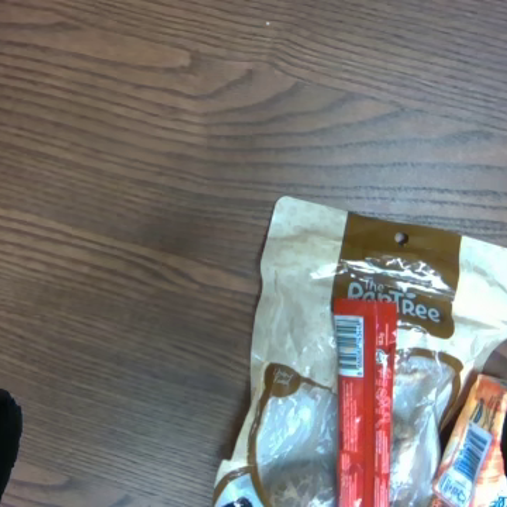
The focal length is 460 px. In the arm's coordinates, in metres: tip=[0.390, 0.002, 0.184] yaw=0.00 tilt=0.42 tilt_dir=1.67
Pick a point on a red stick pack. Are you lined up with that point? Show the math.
Red stick pack: at (362, 317)
Where the gripper would land: (266, 299)
Offset right in the picture: about 0.052 m
Offset up in the picture: about -0.006 m
Picture right, in the arm's axes = (cos(yaw), sin(yaw)) = (cos(0.00), sin(0.00)) = (1.000, 0.000)
Picture up, in the arm's axes = (-sin(yaw), cos(yaw)) = (0.000, 1.000)
Move = offset right * picture right + offset up * picture up = 0.052 * (1.000, 0.000) + (-0.006) * (0.000, 1.000) = (0.052, -0.006) m
New position = tip + move = (0.390, 0.002) + (0.052, -0.006) = (0.442, -0.004) m
Length of the move = sqrt(0.052^2 + (-0.006)^2) = 0.052 m
Lined up (within 0.02 m)? 0.052 >= 0.02, so no
